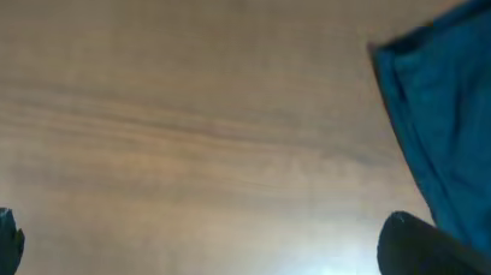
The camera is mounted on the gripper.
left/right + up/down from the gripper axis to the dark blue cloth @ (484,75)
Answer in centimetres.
right: 28.8 centimetres; down: 8.0 centimetres
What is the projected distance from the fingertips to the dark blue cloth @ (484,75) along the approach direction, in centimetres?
around 29.3 centimetres
